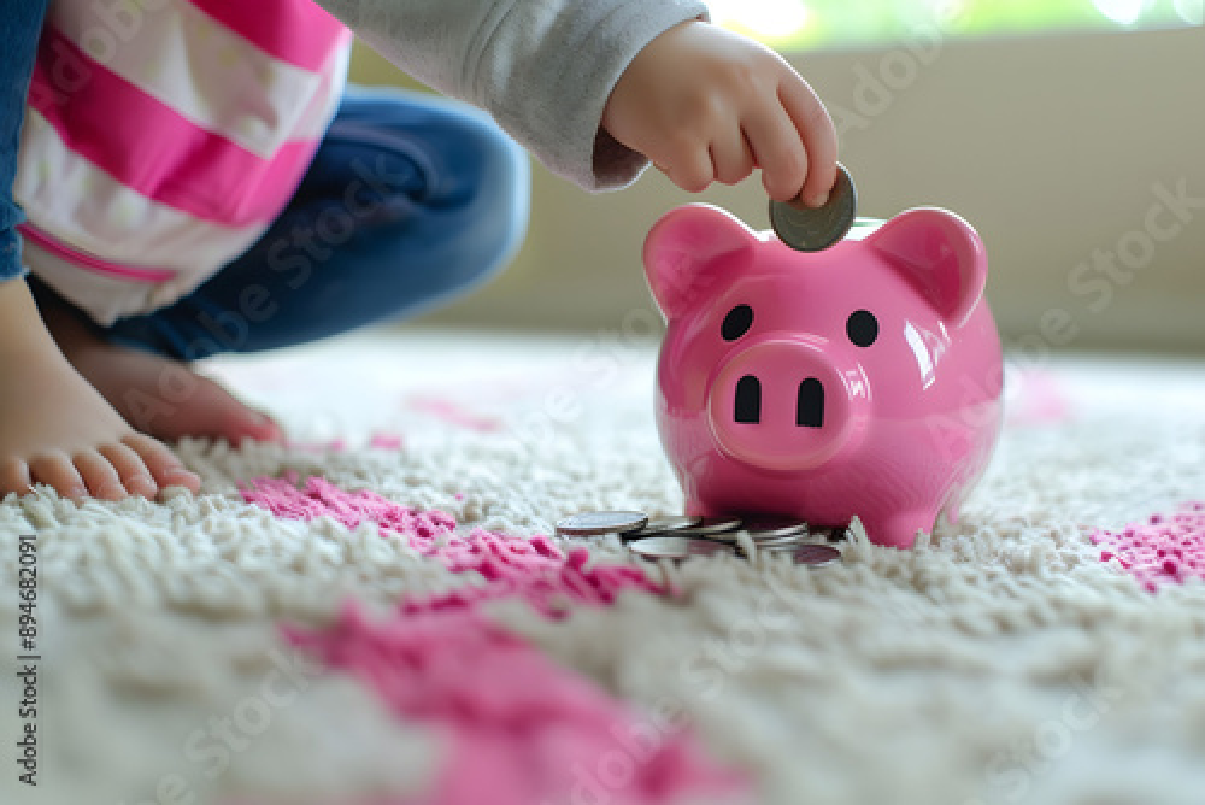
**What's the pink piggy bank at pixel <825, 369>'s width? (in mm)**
Approximately 101 millimetres.

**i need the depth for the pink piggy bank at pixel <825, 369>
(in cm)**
Approximately 50.7 centimetres.

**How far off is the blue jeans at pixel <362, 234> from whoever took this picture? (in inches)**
Approximately 30.1 inches.

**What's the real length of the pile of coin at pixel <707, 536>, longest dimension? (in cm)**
Approximately 8.0 centimetres.

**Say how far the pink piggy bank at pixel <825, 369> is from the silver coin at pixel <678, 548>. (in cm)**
Approximately 6.5 centimetres.

